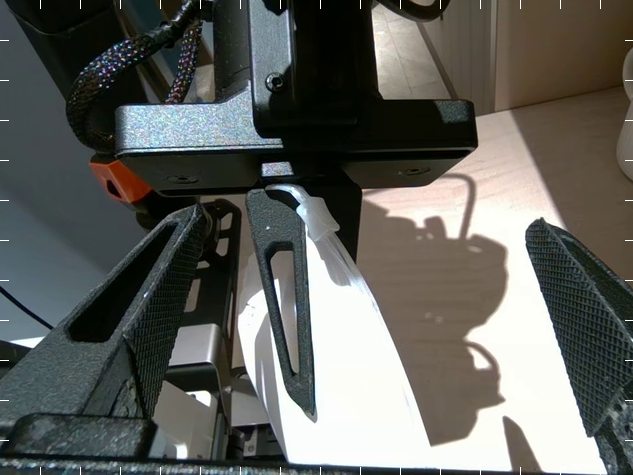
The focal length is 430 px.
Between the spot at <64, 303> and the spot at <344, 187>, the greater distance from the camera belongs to the spot at <64, 303>.
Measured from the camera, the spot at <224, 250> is 0.655 m away.
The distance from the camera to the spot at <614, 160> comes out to 0.360 m.
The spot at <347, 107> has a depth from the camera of 0.141 m.
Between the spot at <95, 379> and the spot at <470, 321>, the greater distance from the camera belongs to the spot at <470, 321>.
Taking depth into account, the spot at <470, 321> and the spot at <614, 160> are 0.202 m apart.
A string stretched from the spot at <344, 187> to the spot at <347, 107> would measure 0.027 m.
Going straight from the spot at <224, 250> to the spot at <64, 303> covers 0.703 m.
